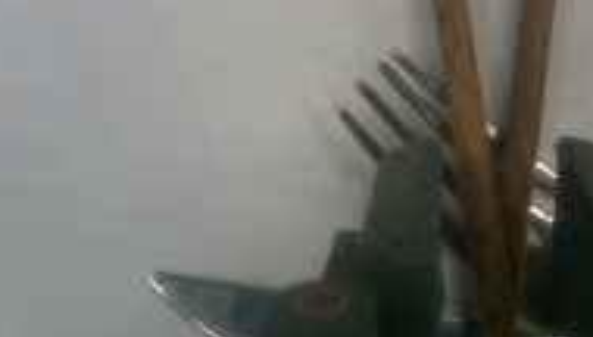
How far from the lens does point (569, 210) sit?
85 mm

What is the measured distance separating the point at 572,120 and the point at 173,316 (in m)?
0.079

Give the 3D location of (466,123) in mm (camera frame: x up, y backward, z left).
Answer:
(8, -117, -30)

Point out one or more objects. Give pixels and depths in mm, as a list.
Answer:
- knife (223,313): 119 mm
- fork (419,107): 122 mm

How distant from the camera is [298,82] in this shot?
125 millimetres

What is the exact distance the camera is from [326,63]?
0.126 meters

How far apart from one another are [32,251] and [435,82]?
0.244 feet

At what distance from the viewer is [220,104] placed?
12.6cm

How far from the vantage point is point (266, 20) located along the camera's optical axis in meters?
0.128

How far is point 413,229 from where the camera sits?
76 mm

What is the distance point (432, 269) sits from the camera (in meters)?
0.072

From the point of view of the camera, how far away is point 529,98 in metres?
0.119

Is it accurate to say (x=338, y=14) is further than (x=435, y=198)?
Yes

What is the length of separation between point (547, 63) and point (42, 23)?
0.092 m

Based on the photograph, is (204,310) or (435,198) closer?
(435,198)

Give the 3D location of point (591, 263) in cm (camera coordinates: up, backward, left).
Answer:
(-1.1, -7.6, -3.5)
